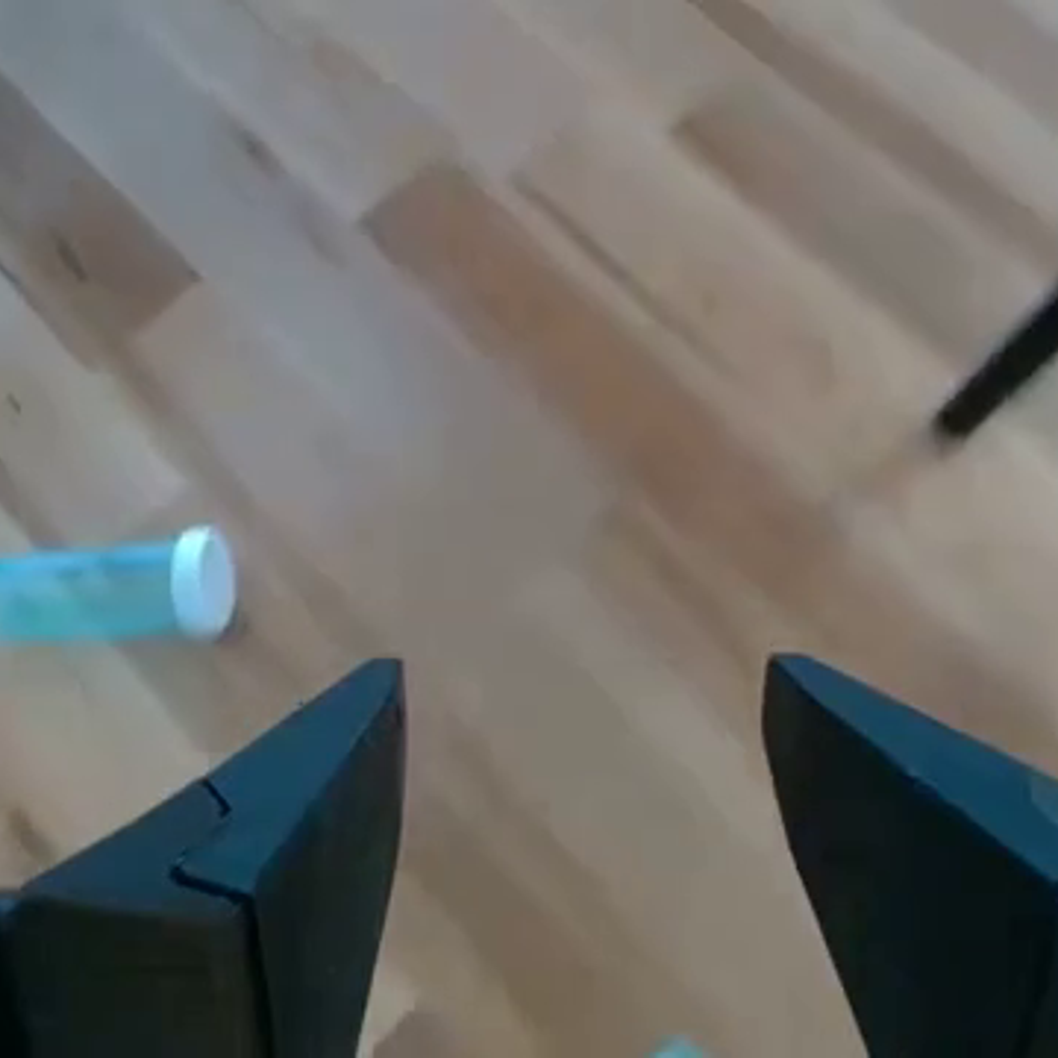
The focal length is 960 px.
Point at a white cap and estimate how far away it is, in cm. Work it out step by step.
Position in the image: (201, 553)
Endpoints: (204, 527), (204, 639)
Size in the image = 639 - 527 = 112 px
Physical size: about 2.9 cm
Distance = focal length * physical size / size in the image = 960 * 2.9 / 112 = 24.9 cm
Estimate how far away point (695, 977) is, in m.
0.23
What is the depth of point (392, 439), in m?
0.27
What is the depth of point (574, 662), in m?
0.25
